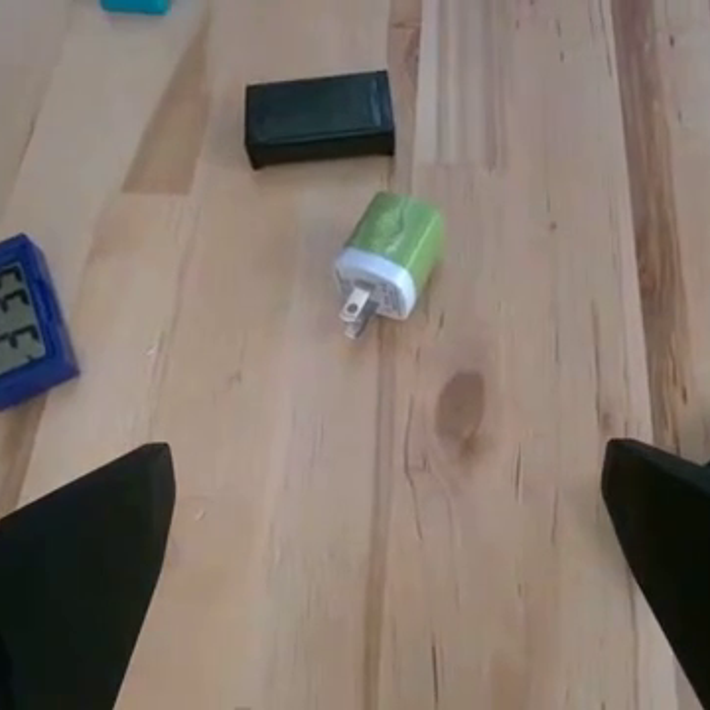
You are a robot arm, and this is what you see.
Operator: Straight-line distance, gripper fingertips to the blue little clock at (x=16, y=342)?
Robot: approx. 18.7 cm
